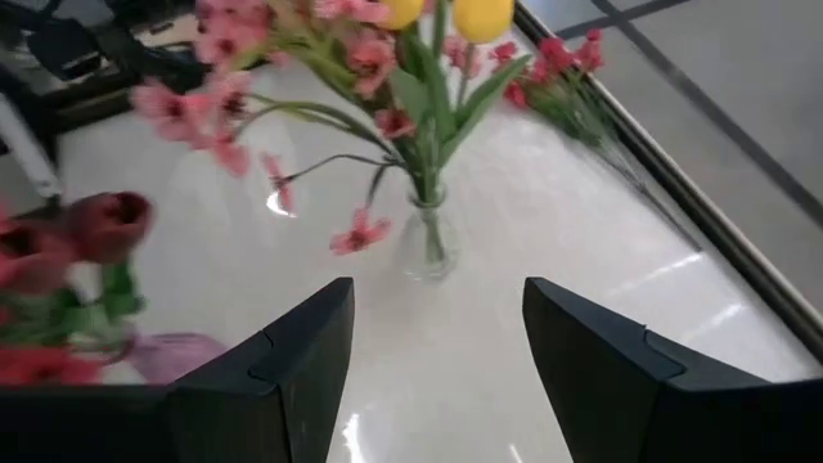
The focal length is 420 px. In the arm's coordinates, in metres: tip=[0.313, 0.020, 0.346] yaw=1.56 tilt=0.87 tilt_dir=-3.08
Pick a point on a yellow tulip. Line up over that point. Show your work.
Yellow tulip: pixel (486, 19)
Going straight down, the gripper lands at: (451, 419)
Error right in the picture ≈ 0.027 m
Error up in the picture ≈ 0.172 m
Picture right, in the arm's axes = (cos(yaw), sin(yaw)) = (cos(1.56), sin(1.56)) = (0.011, 1.000)
Picture up, in the arm's axes = (-sin(yaw), cos(yaw)) = (-1.000, 0.011)
Move = error right × picture right + error up × picture up = 0.027 × (0.011, 1.000) + 0.172 × (-1.000, 0.011) = (-0.172, 0.029) m
New position = tip + move = (0.313, 0.020) + (-0.172, 0.029) = (0.141, 0.049) m
Distance to move = √((-0.172)² + 0.029²) = 0.174 m
Lined up before the move (within 0.02 m)? 0.174 ≥ 0.02, so no
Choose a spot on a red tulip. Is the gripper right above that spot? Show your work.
Red tulip: pixel (109, 216)
Going straight down, the gripper lands at: (451, 419)
Error right in the picture ≈ -0.158 m
Error up in the picture ≈ 0.063 m
Picture right, in the arm's axes = (cos(yaw), sin(yaw)) = (cos(1.56), sin(1.56)) = (0.011, 1.000)
Picture up, in the arm's axes = (-sin(yaw), cos(yaw)) = (-1.000, 0.011)
Move = error right × picture right + error up × picture up = -0.158 × (0.011, 1.000) + 0.063 × (-1.000, 0.011) = (-0.065, -0.157) m
New position = tip + move = (0.313, 0.020) + (-0.065, -0.157) = (0.248, -0.137) m
Distance to move = √((-0.065)² + (-0.157)²) = 0.170 m
Lined up (within 0.02 m)? 0.170 ≥ 0.02, so no
